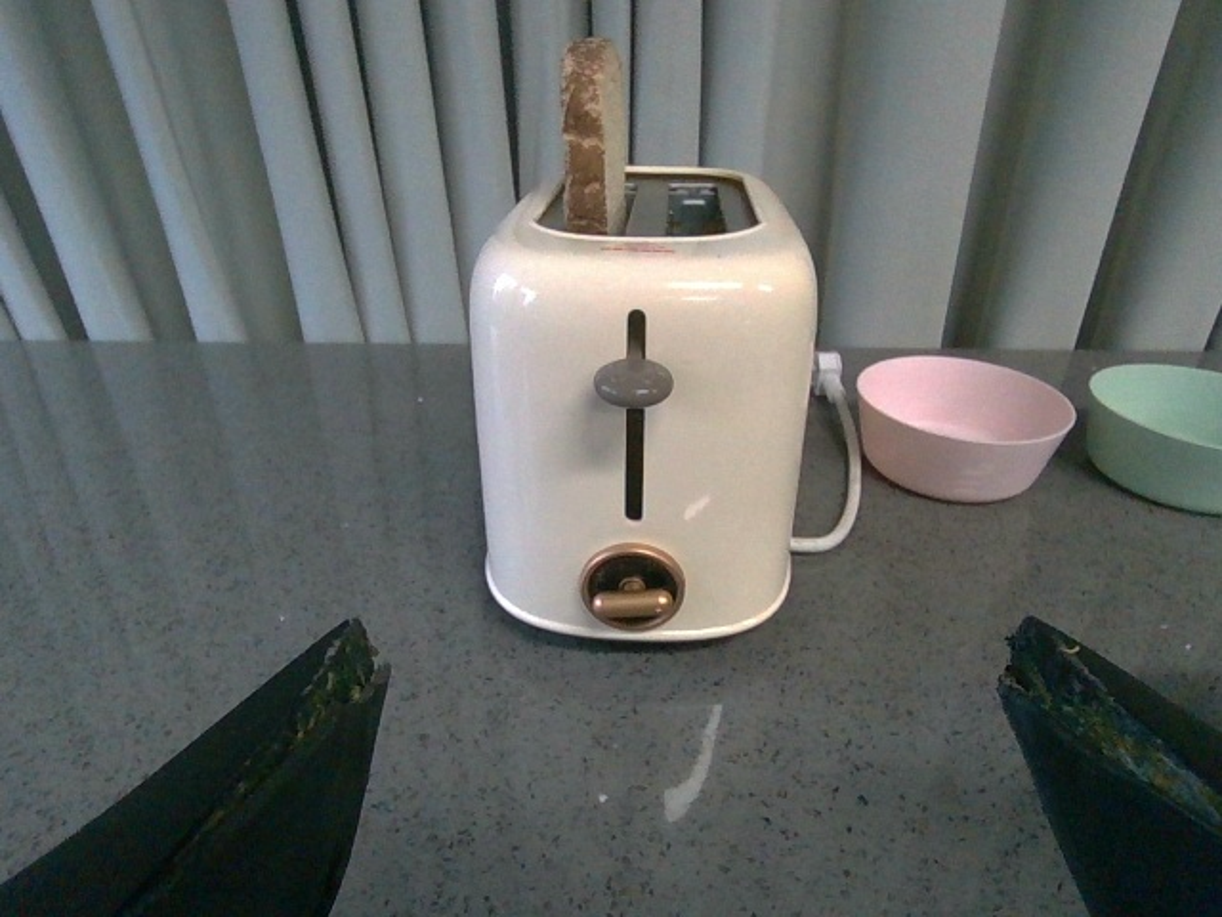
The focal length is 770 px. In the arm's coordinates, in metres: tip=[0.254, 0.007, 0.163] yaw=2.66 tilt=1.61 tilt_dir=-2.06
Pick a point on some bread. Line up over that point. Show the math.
Bread: at (592, 77)
Spot straight below the gripper: below the image
Error right in the image: about -0.015 m
Error up in the image: about 0.247 m
Image right, in the arm's axes = (cos(yaw), sin(yaw)) = (cos(2.66), sin(2.66)) = (-0.886, 0.463)
Image up, in the arm's axes = (-sin(yaw), cos(yaw)) = (-0.463, -0.886)
Move = error right * image right + error up * image up = -0.015 * (-0.886, 0.463) + 0.247 * (-0.463, -0.886) = (-0.101, -0.226) m
New position = tip + move = (0.254, 0.007) + (-0.101, -0.226) = (0.153, -0.219) m
Distance to move = sqrt((-0.101)^2 + (-0.226)^2) = 0.248 m
Lined up before the move (within 0.02 m)? 0.248 >= 0.02, so no
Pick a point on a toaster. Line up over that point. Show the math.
Toaster: at (642, 358)
Spot straight below the gripper: below the image
Error right in the image: about 0.003 m
Error up in the image: about 0.152 m
Image right, in the arm's axes = (cos(yaw), sin(yaw)) = (cos(2.66), sin(2.66)) = (-0.886, 0.463)
Image up, in the arm's axes = (-sin(yaw), cos(yaw)) = (-0.463, -0.886)
Move = error right * image right + error up * image up = 0.003 * (-0.886, 0.463) + 0.152 * (-0.463, -0.886) = (-0.073, -0.133) m
New position = tip + move = (0.254, 0.007) + (-0.073, -0.133) = (0.181, -0.126) m
Distance to move = sqrt((-0.073)^2 + (-0.133)^2) = 0.152 m
Lined up before the move (within 0.02 m)? 0.152 >= 0.02, so no
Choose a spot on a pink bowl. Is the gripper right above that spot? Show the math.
Pink bowl: at (961, 415)
Spot straight below the gripper: below the image
Error right in the image: about 0.219 m
Error up in the image: about 0.363 m
Image right, in the arm's axes = (cos(yaw), sin(yaw)) = (cos(2.66), sin(2.66)) = (-0.886, 0.463)
Image up, in the arm's axes = (-sin(yaw), cos(yaw)) = (-0.463, -0.886)
Move = error right * image right + error up * image up = 0.219 * (-0.886, 0.463) + 0.363 * (-0.463, -0.886) = (-0.362, -0.220) m
New position = tip + move = (0.254, 0.007) + (-0.362, -0.220) = (-0.108, -0.213) m
Distance to move = sqrt((-0.362)^2 + (-0.220)^2) = 0.424 m
Lined up (within 0.02 m)? 0.424 >= 0.02, so no
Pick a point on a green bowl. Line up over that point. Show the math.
Green bowl: at (1180, 469)
Spot straight below the gripper: below the image
Error right in the image: about 0.293 m
Error up in the image: about 0.267 m
Image right, in the arm's axes = (cos(yaw), sin(yaw)) = (cos(2.66), sin(2.66)) = (-0.886, 0.463)
Image up, in the arm's axes = (-sin(yaw), cos(yaw)) = (-0.463, -0.886)
Move = error right * image right + error up * image up = 0.293 * (-0.886, 0.463) + 0.267 * (-0.463, -0.886) = (-0.383, -0.101) m
New position = tip + move = (0.254, 0.007) + (-0.383, -0.101) = (-0.129, -0.094) m
Distance to move = sqrt((-0.383)^2 + (-0.101)^2) = 0.396 m
Lined up before the move (within 0.02 m)? 0.396 >= 0.02, so no
